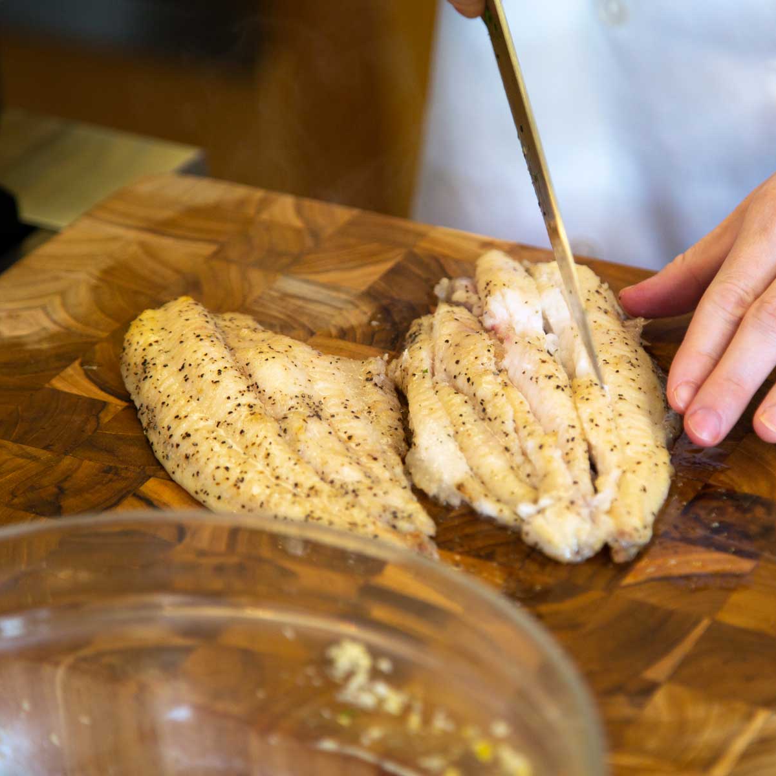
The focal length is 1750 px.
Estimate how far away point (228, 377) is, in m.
0.722
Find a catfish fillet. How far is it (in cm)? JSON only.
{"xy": [272, 425], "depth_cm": 70.2}
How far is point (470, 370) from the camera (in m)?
0.727
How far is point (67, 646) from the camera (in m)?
0.594
